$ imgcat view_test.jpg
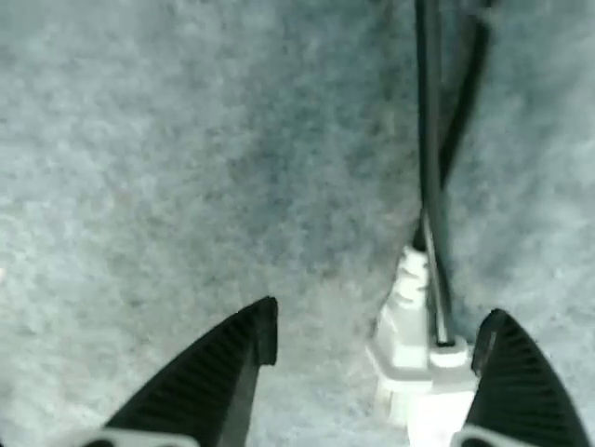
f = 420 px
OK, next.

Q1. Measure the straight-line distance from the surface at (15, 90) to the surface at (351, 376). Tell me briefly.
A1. Around 13.0 cm, point to point.

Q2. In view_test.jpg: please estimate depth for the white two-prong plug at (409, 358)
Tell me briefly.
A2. Around 12.9 cm.

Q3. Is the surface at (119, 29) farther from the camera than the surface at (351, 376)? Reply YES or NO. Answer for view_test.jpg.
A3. NO.

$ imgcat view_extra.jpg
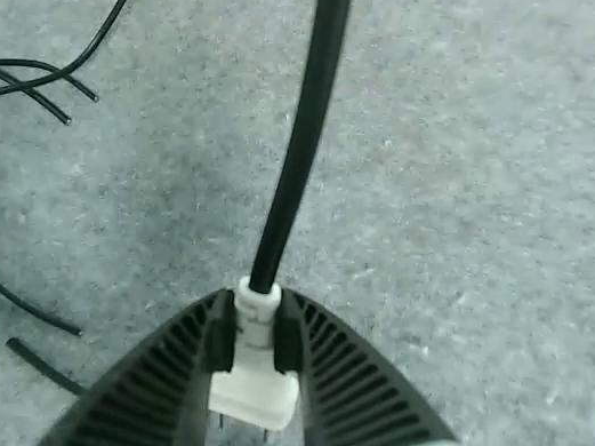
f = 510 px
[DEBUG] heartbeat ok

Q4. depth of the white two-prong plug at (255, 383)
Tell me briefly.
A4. I'd estimate 13.2 cm.

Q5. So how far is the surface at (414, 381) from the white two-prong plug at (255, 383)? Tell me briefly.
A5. Around 14.1 cm, point to point.

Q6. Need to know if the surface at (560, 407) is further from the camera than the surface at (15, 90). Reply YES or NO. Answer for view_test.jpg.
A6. NO.

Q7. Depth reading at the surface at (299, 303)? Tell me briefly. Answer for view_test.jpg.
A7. Depth: 13.2 cm.

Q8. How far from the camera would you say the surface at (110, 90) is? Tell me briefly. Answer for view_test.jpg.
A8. Its depth is about 10.3 cm.

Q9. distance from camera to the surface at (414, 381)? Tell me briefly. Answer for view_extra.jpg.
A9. About 25.1 cm from the camera.

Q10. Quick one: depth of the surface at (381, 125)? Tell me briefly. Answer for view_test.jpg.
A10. I'd estimate 10.5 cm.

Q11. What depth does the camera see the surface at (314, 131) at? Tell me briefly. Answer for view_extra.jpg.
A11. Close to 10.4 cm.

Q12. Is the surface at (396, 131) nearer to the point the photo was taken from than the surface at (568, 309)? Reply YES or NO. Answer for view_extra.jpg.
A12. NO.

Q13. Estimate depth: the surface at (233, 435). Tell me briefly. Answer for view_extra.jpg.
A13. Roughly 25.2 cm.

